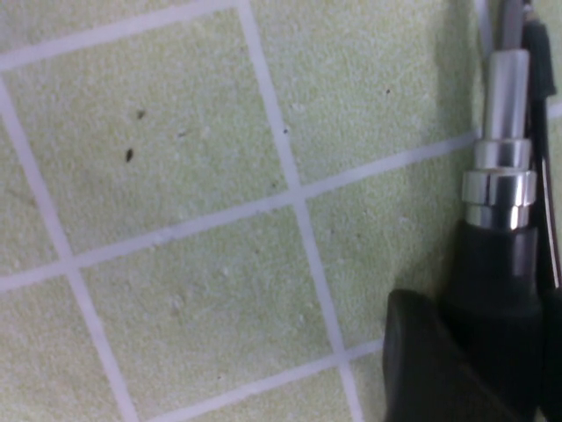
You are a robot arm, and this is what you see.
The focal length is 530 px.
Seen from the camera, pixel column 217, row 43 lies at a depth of 105 millimetres.
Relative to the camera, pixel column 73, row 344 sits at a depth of 112 millimetres.
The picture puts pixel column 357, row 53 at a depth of 107 millimetres.
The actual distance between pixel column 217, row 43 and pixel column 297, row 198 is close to 35 millimetres.
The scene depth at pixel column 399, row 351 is 85 millimetres.
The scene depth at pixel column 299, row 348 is 118 millimetres.
